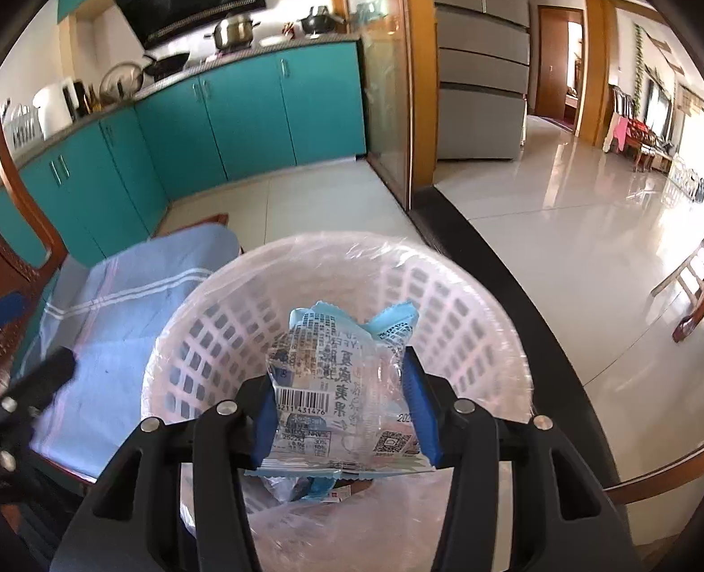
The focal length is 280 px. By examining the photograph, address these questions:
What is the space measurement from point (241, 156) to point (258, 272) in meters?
1.451

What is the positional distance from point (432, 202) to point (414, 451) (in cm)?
120.8

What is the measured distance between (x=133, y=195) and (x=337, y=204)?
106.8 cm

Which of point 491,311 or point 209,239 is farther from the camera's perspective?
point 209,239

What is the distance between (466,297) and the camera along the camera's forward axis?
0.695 feet

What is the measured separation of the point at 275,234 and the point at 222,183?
0.697 m

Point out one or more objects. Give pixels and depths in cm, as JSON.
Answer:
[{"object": "wrapper", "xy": [340, 375], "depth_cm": 10.2}, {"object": "bin", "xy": [463, 307], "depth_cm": 21.7}]

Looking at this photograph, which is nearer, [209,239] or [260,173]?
[209,239]

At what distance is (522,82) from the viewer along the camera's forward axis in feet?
3.603

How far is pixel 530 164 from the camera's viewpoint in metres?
1.548

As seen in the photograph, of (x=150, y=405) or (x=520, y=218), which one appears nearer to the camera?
(x=150, y=405)

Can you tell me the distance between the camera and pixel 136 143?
1.003 m

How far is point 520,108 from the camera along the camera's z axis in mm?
1228

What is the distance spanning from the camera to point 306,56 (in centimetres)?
103.9

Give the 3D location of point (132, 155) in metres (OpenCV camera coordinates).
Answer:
(-1.151, -0.683, 0.977)

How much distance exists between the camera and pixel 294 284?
0.268 metres

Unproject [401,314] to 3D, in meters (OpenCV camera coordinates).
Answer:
(0.024, 0.014, 0.133)

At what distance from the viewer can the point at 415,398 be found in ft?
0.306
